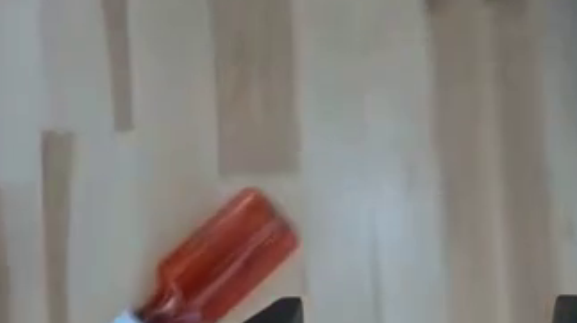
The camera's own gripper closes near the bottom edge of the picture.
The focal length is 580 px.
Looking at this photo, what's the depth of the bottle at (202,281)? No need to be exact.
289 mm
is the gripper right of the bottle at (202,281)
Yes
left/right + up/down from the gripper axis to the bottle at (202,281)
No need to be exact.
Left by 96 mm, then down by 75 mm
